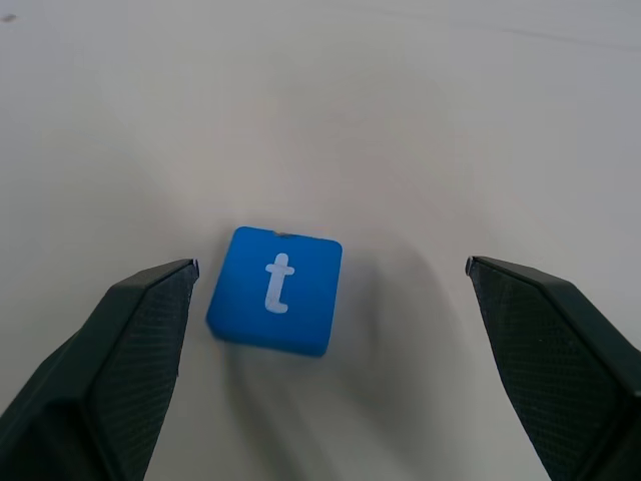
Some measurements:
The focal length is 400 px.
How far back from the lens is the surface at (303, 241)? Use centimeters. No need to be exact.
11 cm
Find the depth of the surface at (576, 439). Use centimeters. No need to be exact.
6 cm
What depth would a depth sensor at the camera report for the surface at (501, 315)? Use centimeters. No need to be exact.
9 cm
